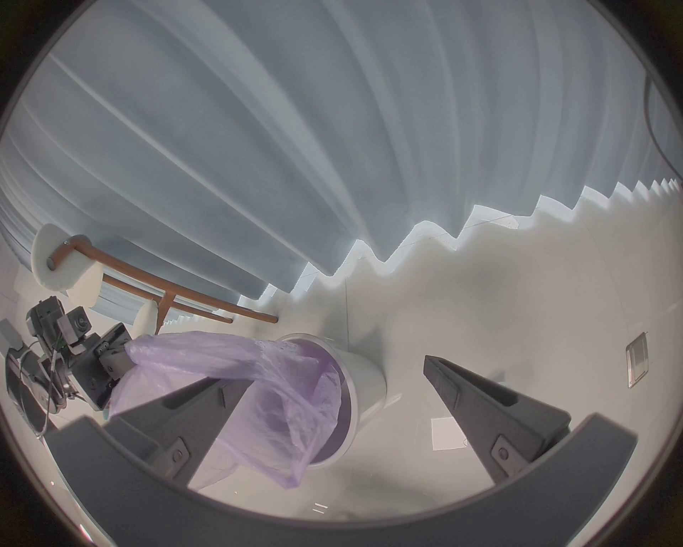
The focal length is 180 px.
By what amount is the point at (453,255) deeper than the point at (195,130)? Reply in plain English.
Answer:
The depth gap between the point at (195,130) and the farther point at (453,255) is 22.4 centimetres.
By what amount is the point at (332,289) deeper than the point at (332,133)? Reply in plain English.
Answer:
The depth gap between the point at (332,133) and the farther point at (332,289) is 35.9 centimetres.
By what amount is the point at (301,327) deeper than the point at (495,196)? Reply in plain English.
Answer:
The depth gap between the point at (495,196) and the farther point at (301,327) is 23.6 centimetres.
So is the point at (433,161) further from the camera than 20 centimetres, would you say?
Answer:
Yes.
